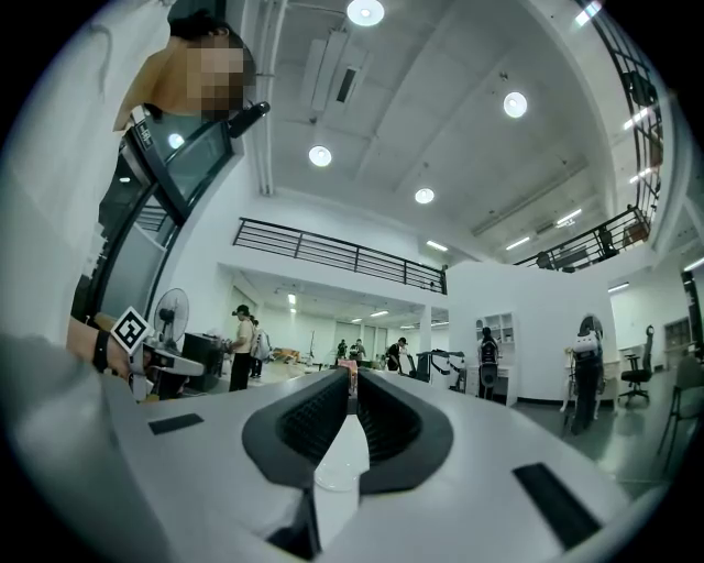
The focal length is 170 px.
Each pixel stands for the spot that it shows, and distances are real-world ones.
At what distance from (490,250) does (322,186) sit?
25.293ft

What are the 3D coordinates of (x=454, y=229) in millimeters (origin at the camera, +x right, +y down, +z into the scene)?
(4088, -2266, 5769)

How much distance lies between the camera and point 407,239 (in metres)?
5.12

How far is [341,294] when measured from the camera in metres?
4.14

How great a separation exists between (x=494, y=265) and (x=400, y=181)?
3598mm

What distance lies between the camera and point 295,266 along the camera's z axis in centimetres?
350.3

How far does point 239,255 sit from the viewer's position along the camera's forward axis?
317.0 centimetres

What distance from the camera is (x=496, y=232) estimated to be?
5566 millimetres

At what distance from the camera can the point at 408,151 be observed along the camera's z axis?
359.5 centimetres

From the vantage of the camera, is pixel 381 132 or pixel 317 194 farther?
pixel 317 194

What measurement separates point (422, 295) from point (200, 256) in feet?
16.84

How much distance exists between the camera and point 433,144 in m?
3.24

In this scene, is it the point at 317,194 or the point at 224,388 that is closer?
the point at 224,388

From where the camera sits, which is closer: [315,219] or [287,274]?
[287,274]

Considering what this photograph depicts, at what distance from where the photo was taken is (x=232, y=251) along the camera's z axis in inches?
123.78

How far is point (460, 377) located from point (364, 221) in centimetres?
482.6

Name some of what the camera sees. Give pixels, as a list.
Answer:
- fan (171,313)
- person (239,351)

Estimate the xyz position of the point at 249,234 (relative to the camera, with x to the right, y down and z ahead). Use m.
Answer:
(-2.447, -1.243, 3.532)
